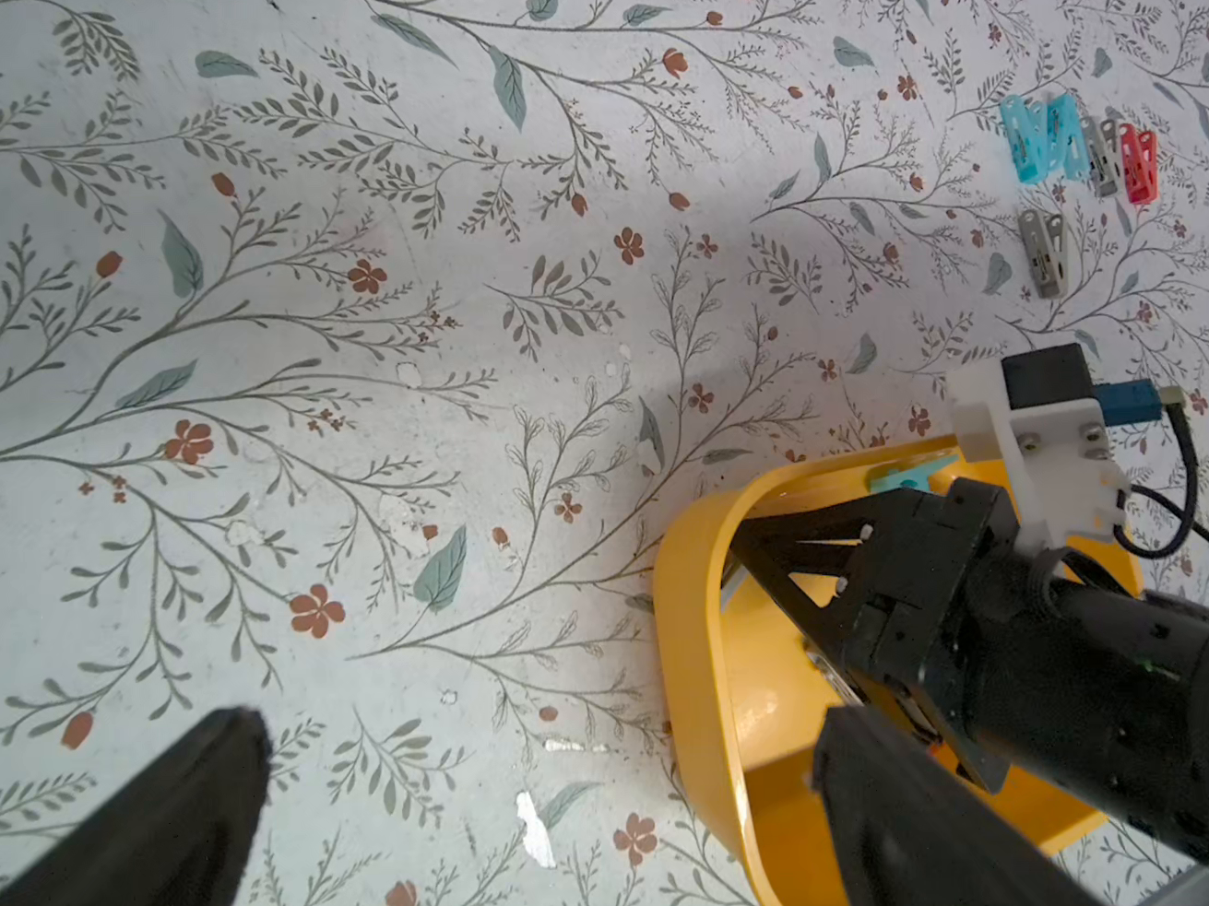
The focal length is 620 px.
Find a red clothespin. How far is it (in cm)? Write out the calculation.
Pixel: (1132, 139)
Edges: (1137, 131), (1141, 205)
Size in the image = √((1141 - 1137)² + (205 - 131)²) = 74 px
Physical size ≈ 5.4 cm
Distance from the camera = focal length × physical size / size in the image = 620 × 5.4 / 74 = 45.2 cm
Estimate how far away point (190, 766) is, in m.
0.07
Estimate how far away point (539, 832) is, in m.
0.26
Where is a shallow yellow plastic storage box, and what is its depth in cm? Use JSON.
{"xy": [752, 697], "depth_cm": 29.1}
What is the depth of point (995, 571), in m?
0.20
